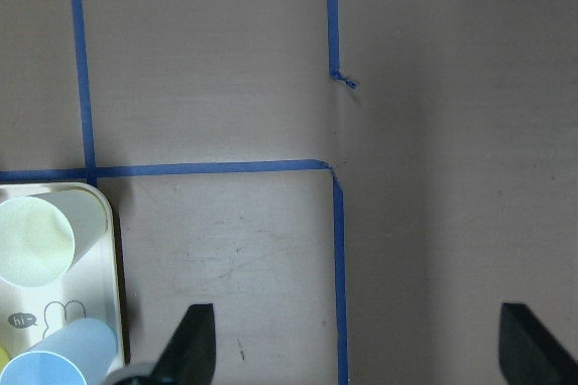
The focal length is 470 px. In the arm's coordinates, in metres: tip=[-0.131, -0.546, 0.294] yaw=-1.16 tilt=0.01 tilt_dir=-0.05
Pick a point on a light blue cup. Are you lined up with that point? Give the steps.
Light blue cup: pixel (75, 355)
Going straight down, the gripper lands at: (336, 174)
Error right in the picture ≈ -0.228 m
Error up in the picture ≈ -0.143 m
Picture right, in the arm's axes = (cos(yaw), sin(yaw)) = (cos(-1.16), sin(-1.16)) = (0.399, -0.917)
Picture up, in the arm's axes = (-sin(yaw), cos(yaw)) = (0.917, 0.399)
Move = error right * picture right + error up * picture up = -0.228 * (0.399, -0.917) + (-0.143) * (0.917, 0.399) = (-0.222, 0.152) m
Goal = tip + move = (-0.131, -0.546) + (-0.222, 0.152) = (-0.353, -0.394) m
Length of the move = sqrt((-0.222)^2 + 0.152^2) = 0.269 m
Lined up (within 0.02 m)? 0.269 >= 0.02, so no
